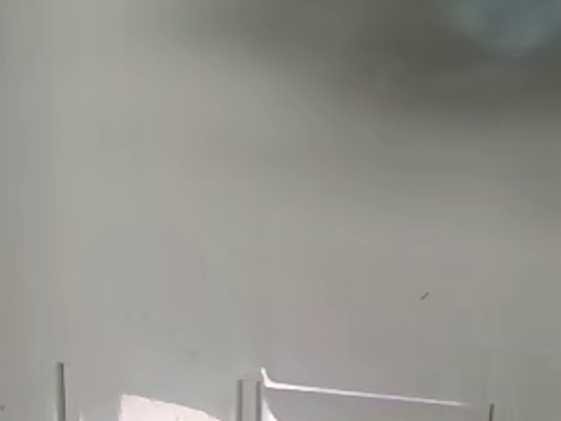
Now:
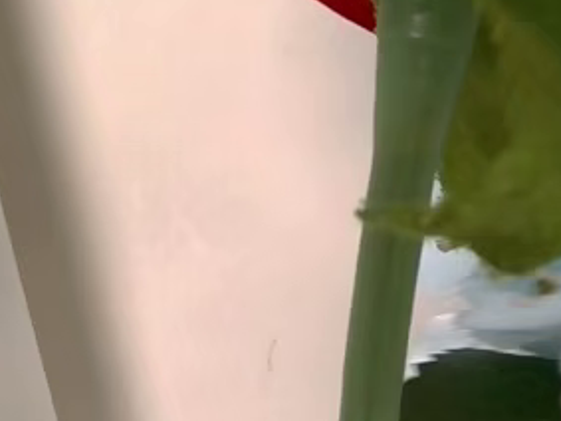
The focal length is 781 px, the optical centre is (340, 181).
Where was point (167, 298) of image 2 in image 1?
out of view
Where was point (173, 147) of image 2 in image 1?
out of view
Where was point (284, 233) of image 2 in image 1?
out of view
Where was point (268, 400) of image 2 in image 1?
out of view
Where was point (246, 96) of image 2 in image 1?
out of view
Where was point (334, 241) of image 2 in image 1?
out of view
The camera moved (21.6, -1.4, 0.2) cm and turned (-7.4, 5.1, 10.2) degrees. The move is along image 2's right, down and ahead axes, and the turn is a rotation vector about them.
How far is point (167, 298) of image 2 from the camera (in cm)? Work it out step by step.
Match in image 1: out of view, so can't triangulate
Depth ≈ 18.8 cm
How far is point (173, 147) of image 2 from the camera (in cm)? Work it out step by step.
Match in image 1: out of view, so can't triangulate
Depth ≈ 17.6 cm
